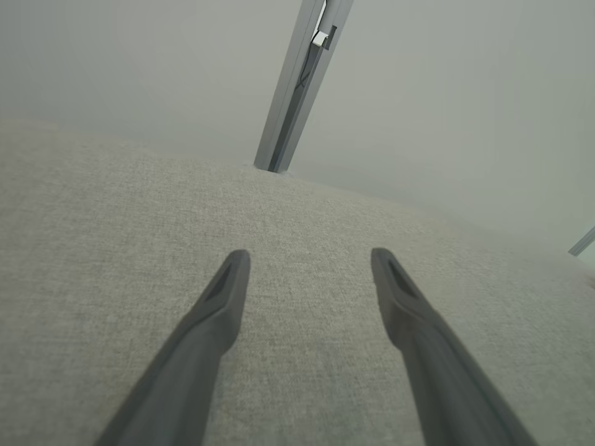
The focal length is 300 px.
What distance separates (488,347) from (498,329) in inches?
1.04

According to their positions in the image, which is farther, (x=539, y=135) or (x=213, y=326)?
(x=539, y=135)

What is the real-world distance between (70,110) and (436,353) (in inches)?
23.62

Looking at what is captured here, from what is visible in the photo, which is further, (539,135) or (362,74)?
(539,135)

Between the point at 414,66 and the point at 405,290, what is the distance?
579 mm

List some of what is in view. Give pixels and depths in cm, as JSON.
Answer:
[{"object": "grey metal post", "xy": [297, 86], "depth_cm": 53.5}]

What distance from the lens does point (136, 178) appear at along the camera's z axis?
208mm

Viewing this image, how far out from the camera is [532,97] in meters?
0.61

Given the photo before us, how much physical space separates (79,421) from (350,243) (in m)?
0.17

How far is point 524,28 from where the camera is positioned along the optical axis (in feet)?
1.73

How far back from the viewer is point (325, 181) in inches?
25.83

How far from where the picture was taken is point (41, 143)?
205 millimetres

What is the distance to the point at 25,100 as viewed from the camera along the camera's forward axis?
0.46 m

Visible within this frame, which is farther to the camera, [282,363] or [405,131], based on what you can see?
[405,131]

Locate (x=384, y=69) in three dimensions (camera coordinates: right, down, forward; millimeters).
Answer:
(155, -274, 539)

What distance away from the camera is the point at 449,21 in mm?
506

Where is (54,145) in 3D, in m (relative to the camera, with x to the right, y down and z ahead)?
(-0.161, -0.051, 0.209)

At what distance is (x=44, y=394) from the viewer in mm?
89
